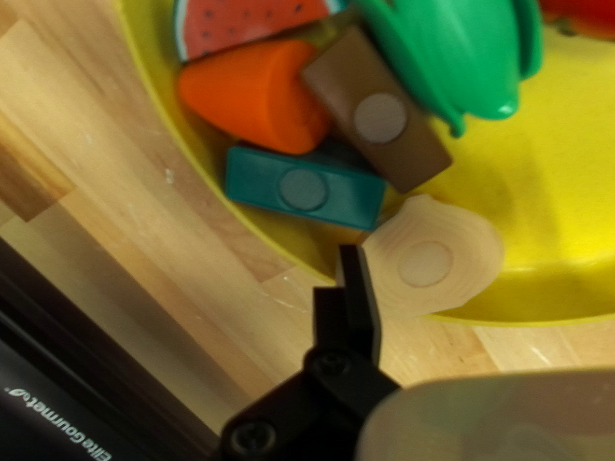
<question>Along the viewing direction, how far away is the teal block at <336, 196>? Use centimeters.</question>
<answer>16.6 cm.</answer>
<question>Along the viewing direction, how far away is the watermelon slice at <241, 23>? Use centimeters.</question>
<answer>14.4 cm.</answer>
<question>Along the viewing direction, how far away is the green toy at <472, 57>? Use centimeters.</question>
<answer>13.7 cm.</answer>
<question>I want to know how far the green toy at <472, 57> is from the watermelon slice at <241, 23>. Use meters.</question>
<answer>0.064 m.</answer>
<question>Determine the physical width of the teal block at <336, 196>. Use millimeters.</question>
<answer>21 mm.</answer>
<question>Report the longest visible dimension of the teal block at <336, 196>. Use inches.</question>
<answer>2.0 in.</answer>
